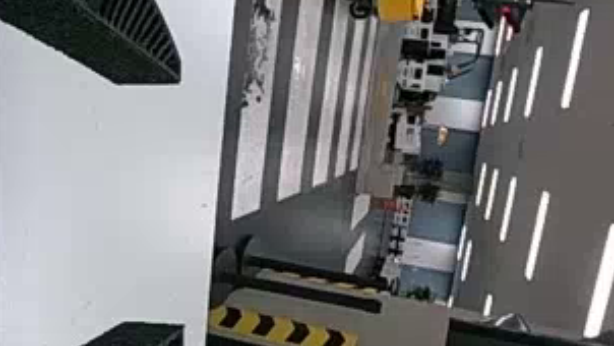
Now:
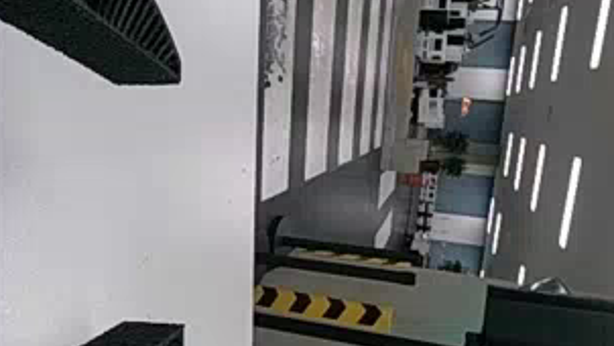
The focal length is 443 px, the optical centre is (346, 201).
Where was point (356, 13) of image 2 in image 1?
[339, 39]
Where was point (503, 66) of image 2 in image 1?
[480, 98]
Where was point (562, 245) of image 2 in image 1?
[528, 276]
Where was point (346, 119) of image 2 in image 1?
[323, 141]
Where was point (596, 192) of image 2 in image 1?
[562, 227]
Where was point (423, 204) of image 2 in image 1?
[396, 228]
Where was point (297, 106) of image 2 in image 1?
[274, 127]
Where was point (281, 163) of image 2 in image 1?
[254, 182]
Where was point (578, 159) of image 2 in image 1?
[546, 194]
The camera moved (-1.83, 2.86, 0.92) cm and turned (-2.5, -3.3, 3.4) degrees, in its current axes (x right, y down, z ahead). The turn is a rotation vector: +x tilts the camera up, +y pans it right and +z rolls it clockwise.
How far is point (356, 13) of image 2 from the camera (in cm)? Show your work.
In image 1: (339, 39)
Lens distortion: small
With the camera's turn undone = (339, 39) rotated by (2.5, 3.3, -3.4) degrees = (354, 17)
Parallax in y = 17 - 13 = 4 px, too small to triangulate
Depth by eye ≈ 400.5 cm
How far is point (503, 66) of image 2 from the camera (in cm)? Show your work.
In image 1: (480, 98)
Lens distortion: small
With the camera's turn undone = (480, 98) rotated by (2.5, 3.3, -3.4) degrees = (503, 66)
Parallax in x = 503 - 503 = 0 px, too small to triangulate
Depth by eye ≈ 1279.4 cm
